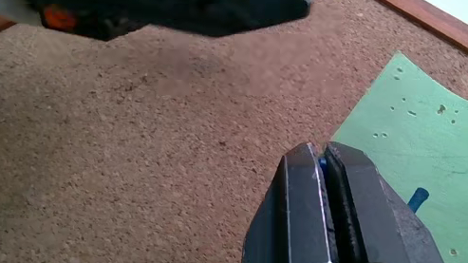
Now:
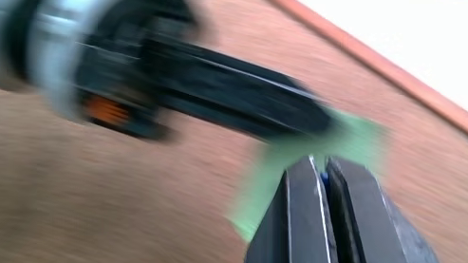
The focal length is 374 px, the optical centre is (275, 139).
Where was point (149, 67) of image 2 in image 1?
moved
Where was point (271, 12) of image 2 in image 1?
out of view
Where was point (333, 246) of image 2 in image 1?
on the gripper
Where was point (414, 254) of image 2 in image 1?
on the gripper
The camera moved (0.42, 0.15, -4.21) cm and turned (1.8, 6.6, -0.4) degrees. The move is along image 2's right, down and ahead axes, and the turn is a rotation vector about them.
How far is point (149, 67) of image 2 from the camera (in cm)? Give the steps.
In image 1: it moved, so can't triangulate
Estimated depth ≈ 13.6 cm
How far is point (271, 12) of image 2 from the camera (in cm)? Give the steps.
In image 1: out of view, so can't triangulate
Estimated depth ≈ 29.8 cm
